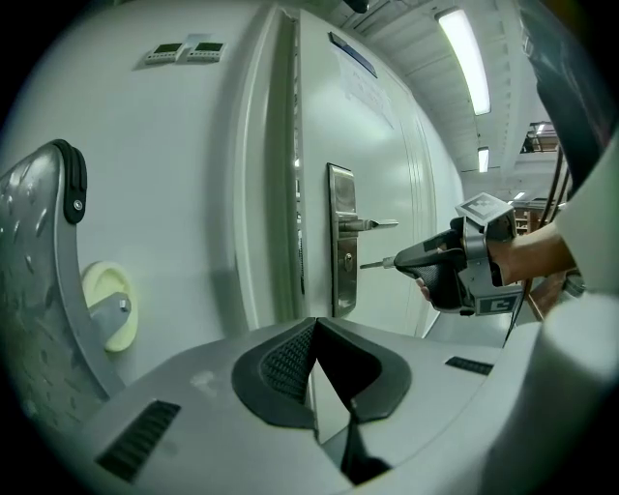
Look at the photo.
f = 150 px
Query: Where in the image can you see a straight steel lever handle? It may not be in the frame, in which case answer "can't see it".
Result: (372, 225)
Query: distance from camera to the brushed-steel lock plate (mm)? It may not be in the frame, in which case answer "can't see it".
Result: 285
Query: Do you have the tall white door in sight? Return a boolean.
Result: true
